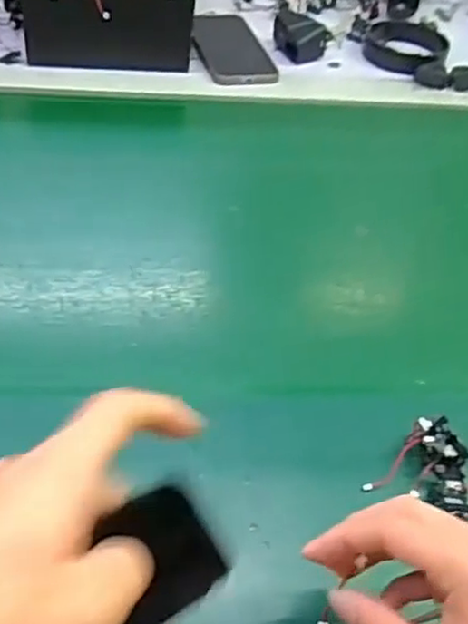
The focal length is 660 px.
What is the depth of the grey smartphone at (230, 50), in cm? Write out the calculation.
Edges: (194, 16), (277, 80)
Actual span across the view ~ 12.1 cm
Apparent span = sqrt((277 - 194)**2 + (80 - 16)**2) = 105 px
Distance = focal length * actual span / apparent span = 660 * 12.1 / 105 = 76.1 cm
